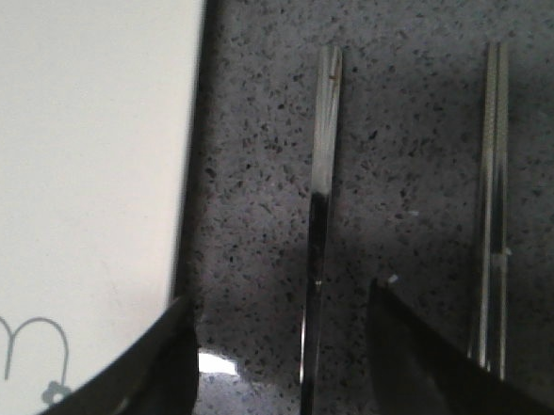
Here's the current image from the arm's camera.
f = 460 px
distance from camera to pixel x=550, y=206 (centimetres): 16.0
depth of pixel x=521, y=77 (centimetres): 16.5
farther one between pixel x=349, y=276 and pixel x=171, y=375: pixel x=349, y=276
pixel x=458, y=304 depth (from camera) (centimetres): 16.0
